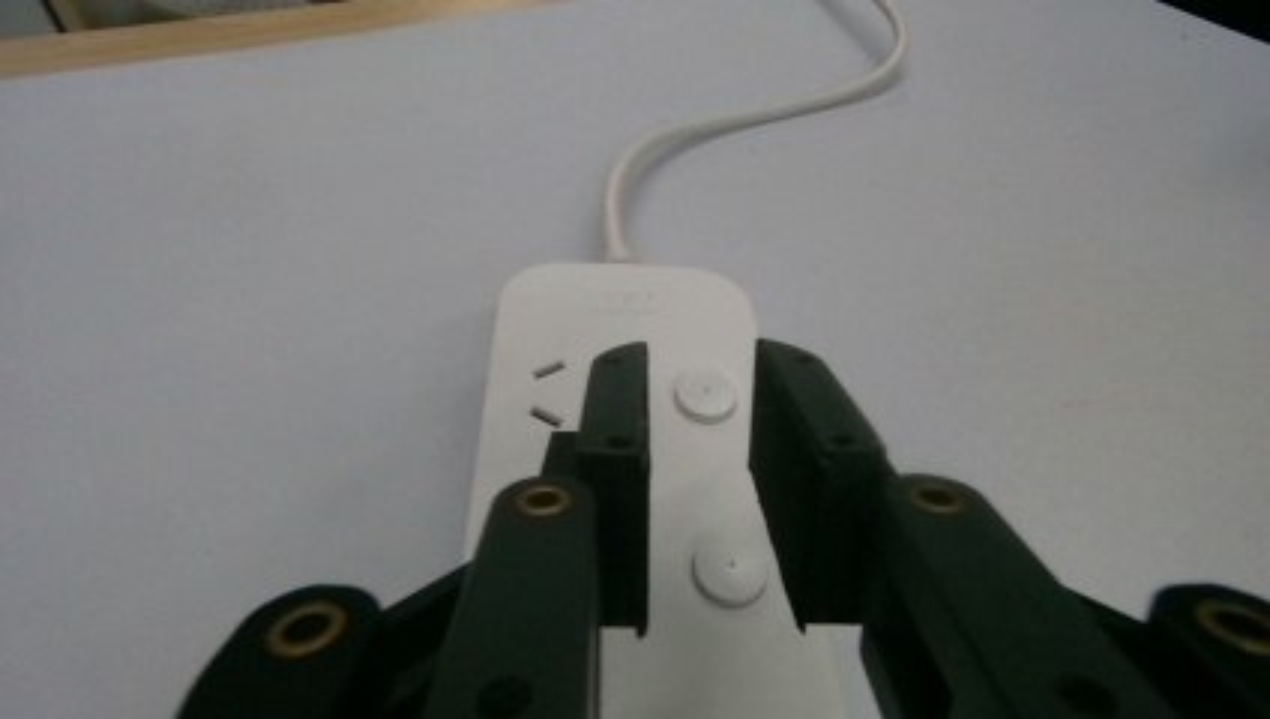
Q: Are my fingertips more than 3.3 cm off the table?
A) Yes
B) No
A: A) Yes
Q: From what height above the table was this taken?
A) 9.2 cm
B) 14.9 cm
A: B) 14.9 cm
